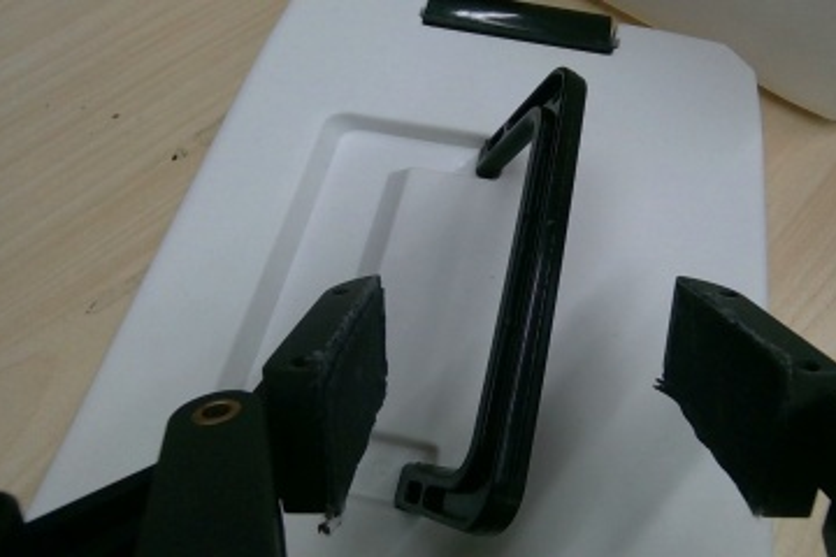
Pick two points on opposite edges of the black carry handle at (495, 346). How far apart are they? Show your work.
Physical size ≈ 9.3 cm
Edge pixels: (451, 525), (564, 70)
Apparent size = √((564 − 451)² + (525 − 70)²) = 469 px
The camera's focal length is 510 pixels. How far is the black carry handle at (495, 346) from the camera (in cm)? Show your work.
Distance from the camera = focal length × physical size / apparent size = 510 × 9.3 / 469 = 10.1 cm
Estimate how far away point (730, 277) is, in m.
0.152
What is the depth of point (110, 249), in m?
0.177
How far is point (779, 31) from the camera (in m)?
0.179
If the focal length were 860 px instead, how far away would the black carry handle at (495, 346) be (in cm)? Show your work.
Distance from the camera = focal length × physical size / apparent size = 860 × 9.3 / 469 = 17.1 cm
